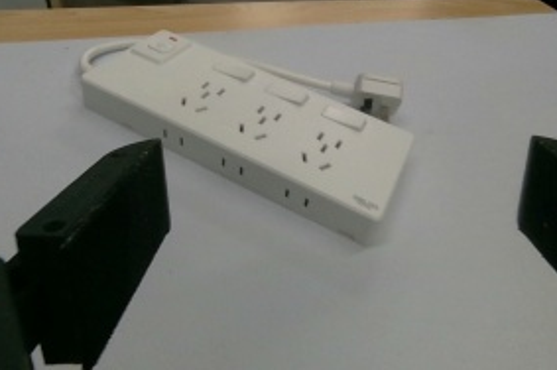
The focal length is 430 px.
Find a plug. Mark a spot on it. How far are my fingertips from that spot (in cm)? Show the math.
Where the fingertips would meet: pixel (334, 162), depth: about 11.4 cm
Plug: pixel (376, 95), depth: about 31.4 cm
Forward = object depth - fingertip depth = 31.4 - 11.4 = 20.0 cm
Right of the fingertips: about 4.8 cm
Down from the fingertips: about -3.6 cm
Straight-line distance = sqrt(forward^2 + right^2 + down^2) = sqrt(20.0^2 + 4.8^2 + (-3.6)^2) = 20.9 cm
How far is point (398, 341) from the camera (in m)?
0.21
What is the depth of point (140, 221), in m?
0.09
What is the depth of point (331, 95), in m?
0.35
